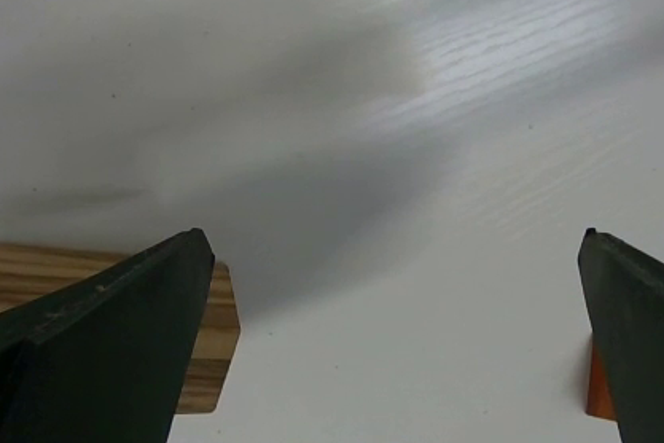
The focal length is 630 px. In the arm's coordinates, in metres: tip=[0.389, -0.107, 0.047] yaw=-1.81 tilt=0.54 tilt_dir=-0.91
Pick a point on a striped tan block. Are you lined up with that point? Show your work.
Striped tan block: pixel (19, 274)
Spot straight below the gripper: (348, 175)
Offset right in the picture ≈ -0.084 m
Offset up in the picture ≈ -0.005 m
Picture right, in the arm's axes = (cos(yaw), sin(yaw)) = (cos(-1.81), sin(-1.81)) = (-0.237, -0.972)
Picture up, in the arm's axes = (-sin(yaw), cos(yaw)) = (0.972, -0.237)
Move = offset right * picture right + offset up * picture up = -0.084 * (-0.237, -0.972) + (-0.005) * (0.972, -0.237) = (0.015, 0.083) m
New position = tip + move = (0.389, -0.107) + (0.015, 0.083) = (0.404, -0.024) m
Length of the move = sqrt(0.015^2 + 0.083^2) = 0.084 m
Lined up (within 0.02 m)? 0.084 >= 0.02, so no
